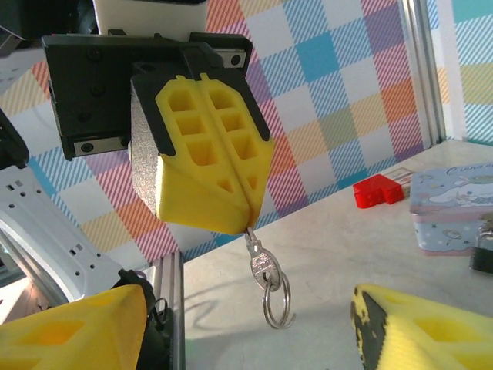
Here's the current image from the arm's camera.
Operator: Moving the dark-bodied padlock at pixel (x=483, y=254) away from the photo's centre by pulling: which side is the puller on, left or right?
Robot: right
Operator: From which side should air be blown at the dark-bodied padlock at pixel (x=483, y=254) to move it away from the photo's middle, left or right?
Robot: left
